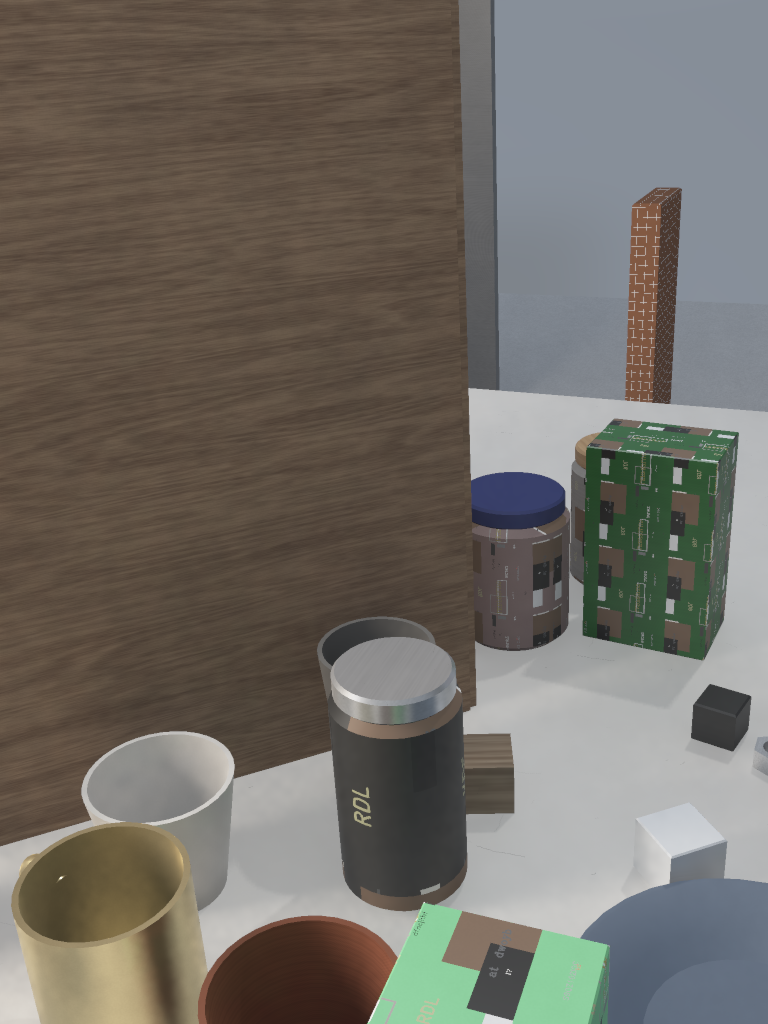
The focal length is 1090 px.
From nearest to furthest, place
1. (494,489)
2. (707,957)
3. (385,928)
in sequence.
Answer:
(707,957)
(385,928)
(494,489)

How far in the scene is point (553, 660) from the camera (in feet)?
2.759

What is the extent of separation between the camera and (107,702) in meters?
0.673

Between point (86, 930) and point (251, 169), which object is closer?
point (86, 930)

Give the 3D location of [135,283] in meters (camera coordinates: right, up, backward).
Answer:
(-0.134, 0.123, -0.589)

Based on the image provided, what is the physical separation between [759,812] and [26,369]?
50.2 cm

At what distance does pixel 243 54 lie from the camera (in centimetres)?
56.8

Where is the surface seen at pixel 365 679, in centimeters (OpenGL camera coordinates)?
(-1.0, -8.8, -57.3)

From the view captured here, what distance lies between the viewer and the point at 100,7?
1.754 ft

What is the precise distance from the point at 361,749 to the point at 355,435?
0.657 feet

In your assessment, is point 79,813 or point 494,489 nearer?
point 79,813

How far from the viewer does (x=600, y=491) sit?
81.4 centimetres

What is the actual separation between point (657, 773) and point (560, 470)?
526 millimetres

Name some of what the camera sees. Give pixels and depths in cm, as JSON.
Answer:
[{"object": "cup", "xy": [169, 791], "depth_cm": 65.7}, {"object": "cube", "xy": [489, 773], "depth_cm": 67.0}]

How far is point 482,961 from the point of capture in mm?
375

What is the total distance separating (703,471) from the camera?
0.770 m

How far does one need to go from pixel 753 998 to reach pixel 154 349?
1.500 ft

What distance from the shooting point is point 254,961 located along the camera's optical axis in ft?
1.595
